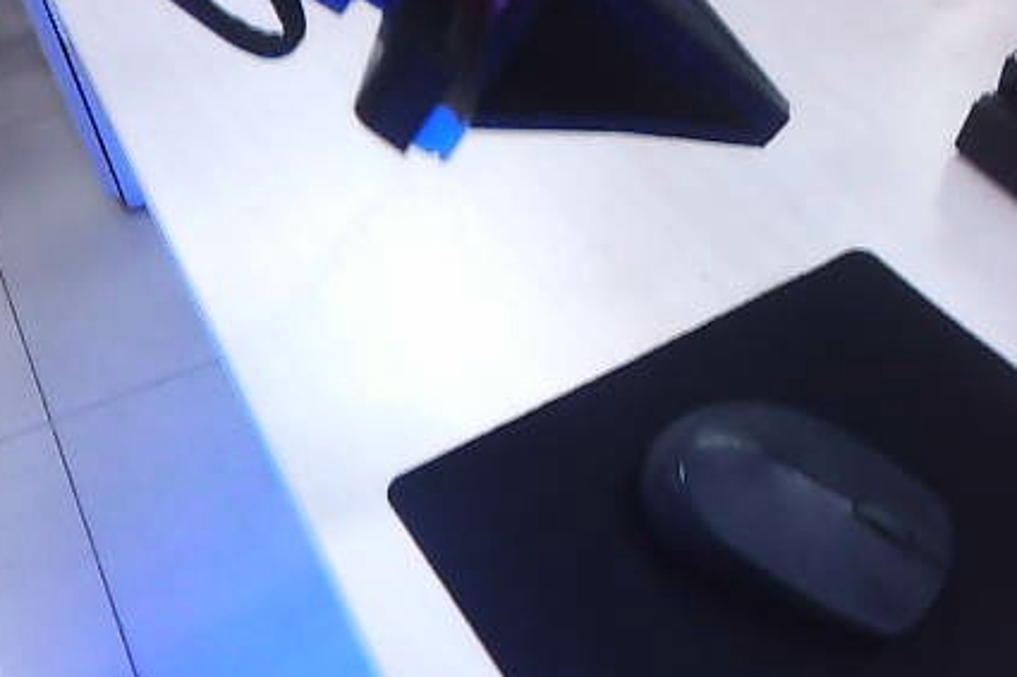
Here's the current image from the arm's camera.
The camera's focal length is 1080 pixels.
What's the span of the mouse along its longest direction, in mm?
96 mm.

